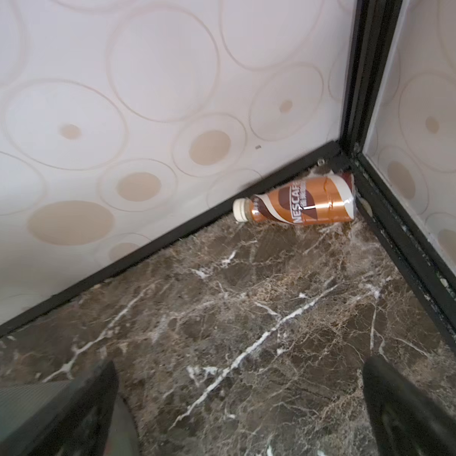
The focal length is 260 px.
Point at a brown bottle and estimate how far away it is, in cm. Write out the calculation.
Position in the image: (301, 203)
Endpoints: (233, 203), (355, 196)
Apparent span = √((355 − 233)² + (203 − 196)²) = 122 px
Real span ≈ 16.4 cm
Depth = focal length × real span ÷ apparent span = 260 × 16.4 ÷ 122 = 35.0 cm
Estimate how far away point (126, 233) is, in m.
0.428
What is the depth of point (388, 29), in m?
0.256
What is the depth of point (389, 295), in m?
0.312
